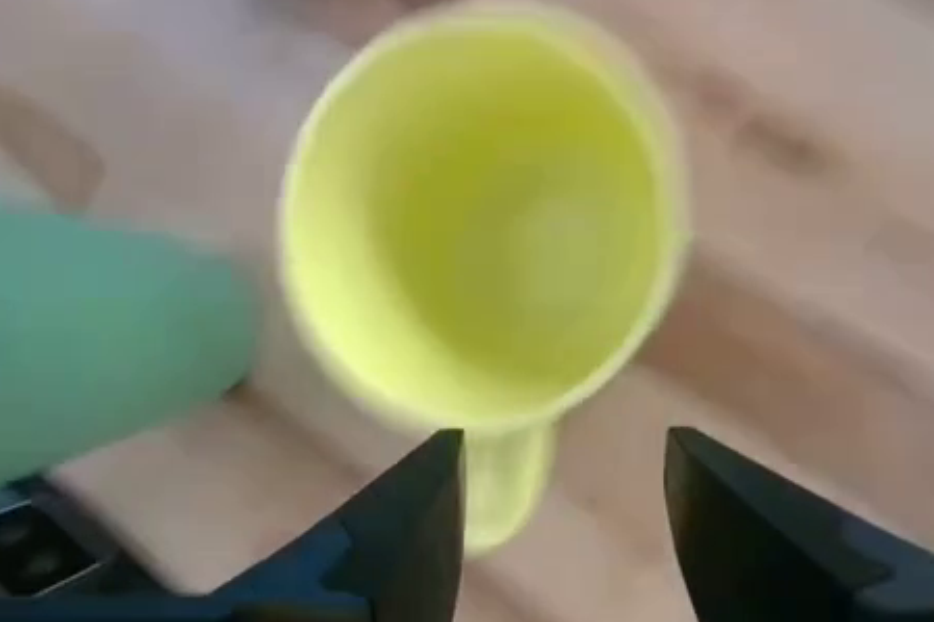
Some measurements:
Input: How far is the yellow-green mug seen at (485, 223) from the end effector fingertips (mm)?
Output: 137 millimetres
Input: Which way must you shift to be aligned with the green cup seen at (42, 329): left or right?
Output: Left
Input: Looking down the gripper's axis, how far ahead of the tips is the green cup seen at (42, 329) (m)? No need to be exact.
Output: 0.06 metres
